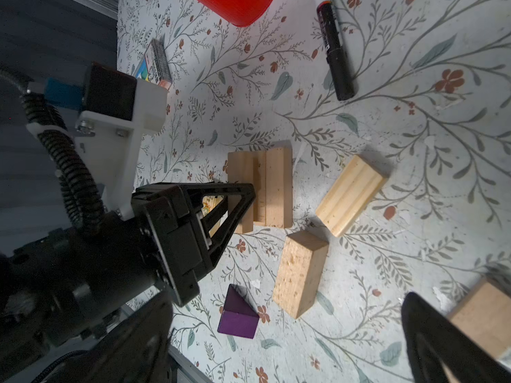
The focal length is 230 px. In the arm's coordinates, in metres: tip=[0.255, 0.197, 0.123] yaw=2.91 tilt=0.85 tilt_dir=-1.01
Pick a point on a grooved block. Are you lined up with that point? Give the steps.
Grooved block: at (359, 181)
Going straight down, the gripper lands at: (375, 250)
Error right in the picture ≈ -0.005 m
Error up in the picture ≈ 0.050 m
Picture right, in the arm's axes = (cos(yaw), sin(yaw)) = (cos(2.91), sin(2.91)) = (-0.973, 0.230)
Picture up, in the arm's axes = (-sin(yaw), cos(yaw)) = (-0.230, -0.973)
Move = error right * picture right + error up * picture up = -0.005 * (-0.973, 0.230) + 0.050 * (-0.230, -0.973) = (-0.007, -0.050) m
Target = tip + move = (0.255, 0.197) + (-0.007, -0.050) = (0.248, 0.147) m
Length of the move = sqrt((-0.007)^2 + (-0.050)^2) = 0.050 m
Lined up (within 0.02 m)? 0.050 >= 0.02, so no
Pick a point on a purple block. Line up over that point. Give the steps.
Purple block: at (238, 322)
Going straight down, the gripper lands at: (375, 250)
Error right in the picture ≈ -0.148 m
Error up in the picture ≈ -0.091 m
Picture right, in the arm's axes = (cos(yaw), sin(yaw)) = (cos(2.91), sin(2.91)) = (-0.973, 0.230)
Picture up, in the arm's axes = (-sin(yaw), cos(yaw)) = (-0.230, -0.973)
Move = error right * picture right + error up * picture up = -0.148 * (-0.973, 0.230) + (-0.091) * (-0.230, -0.973) = (0.165, 0.055) m
Target = tip + move = (0.255, 0.197) + (0.165, 0.055) = (0.420, 0.252) m
Length of the move = sqrt(0.165^2 + 0.055^2) = 0.174 m
Already lined up (within 0.02 m)? 0.174 >= 0.02, so no
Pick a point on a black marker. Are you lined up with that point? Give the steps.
Black marker: at (336, 57)
Going straight down, the gripper lands at: (375, 250)
Error right in the picture ≈ -0.020 m
Error up in the picture ≈ 0.148 m
Picture right, in the arm's axes = (cos(yaw), sin(yaw)) = (cos(2.91), sin(2.91)) = (-0.973, 0.230)
Picture up, in the arm's axes = (-sin(yaw), cos(yaw)) = (-0.230, -0.973)
Move = error right * picture right + error up * picture up = -0.020 * (-0.973, 0.230) + 0.148 * (-0.230, -0.973) = (-0.015, -0.149) m
Target = tip + move = (0.255, 0.197) + (-0.015, -0.149) = (0.240, 0.048) m
Length of the move = sqrt((-0.015)^2 + (-0.149)^2) = 0.150 m
Lined up (within 0.02 m)? 0.150 >= 0.02, so no
